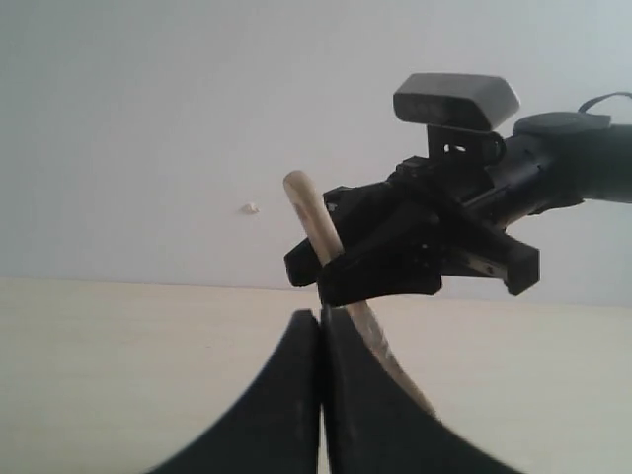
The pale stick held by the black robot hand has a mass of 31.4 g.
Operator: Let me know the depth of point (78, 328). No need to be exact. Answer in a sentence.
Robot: Seen from the camera, point (78, 328) lies at a depth of 62 cm.
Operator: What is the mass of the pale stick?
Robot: 31.4 g
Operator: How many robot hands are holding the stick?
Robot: one
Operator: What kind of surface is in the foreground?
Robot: a plain, pale flat surface
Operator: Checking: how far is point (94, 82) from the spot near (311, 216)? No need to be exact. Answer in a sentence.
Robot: As the crow flies, point (94, 82) to the spot near (311, 216) is 55 cm.
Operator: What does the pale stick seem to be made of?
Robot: wood
